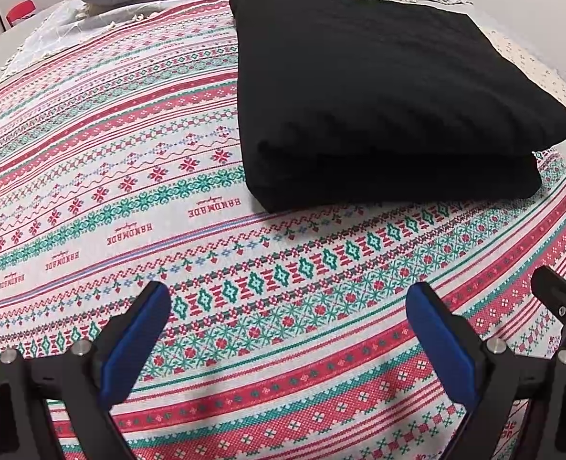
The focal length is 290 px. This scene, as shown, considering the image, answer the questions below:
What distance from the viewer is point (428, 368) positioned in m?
0.15

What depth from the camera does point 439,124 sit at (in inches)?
6.05

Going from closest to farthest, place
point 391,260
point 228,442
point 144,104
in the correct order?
point 228,442, point 391,260, point 144,104

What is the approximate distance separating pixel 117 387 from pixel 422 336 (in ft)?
0.36

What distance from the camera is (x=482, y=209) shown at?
0.693 feet

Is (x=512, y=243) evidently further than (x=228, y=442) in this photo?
Yes

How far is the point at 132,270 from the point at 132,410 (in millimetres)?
96

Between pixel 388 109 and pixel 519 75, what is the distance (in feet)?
0.55

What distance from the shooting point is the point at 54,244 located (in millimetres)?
189

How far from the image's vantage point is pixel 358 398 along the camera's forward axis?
14.9 cm

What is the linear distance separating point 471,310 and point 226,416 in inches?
6.91

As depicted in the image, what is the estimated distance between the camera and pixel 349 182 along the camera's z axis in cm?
18.6

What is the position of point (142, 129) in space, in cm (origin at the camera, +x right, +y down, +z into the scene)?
(-13.5, -9.4, 24.7)

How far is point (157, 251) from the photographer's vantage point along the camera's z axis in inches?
7.54

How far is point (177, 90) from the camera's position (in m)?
0.27

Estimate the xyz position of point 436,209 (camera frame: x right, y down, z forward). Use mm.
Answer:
(122, -14, 211)

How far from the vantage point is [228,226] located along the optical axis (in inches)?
7.96

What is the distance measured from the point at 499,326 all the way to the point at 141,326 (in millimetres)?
225

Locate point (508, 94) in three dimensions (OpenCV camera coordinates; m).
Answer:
(0.178, -0.102, 0.162)

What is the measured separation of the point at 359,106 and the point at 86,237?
0.708 feet

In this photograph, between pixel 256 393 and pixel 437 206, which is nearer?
pixel 256 393

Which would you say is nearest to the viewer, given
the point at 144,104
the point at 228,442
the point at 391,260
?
the point at 228,442

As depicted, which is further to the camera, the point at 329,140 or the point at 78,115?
the point at 78,115
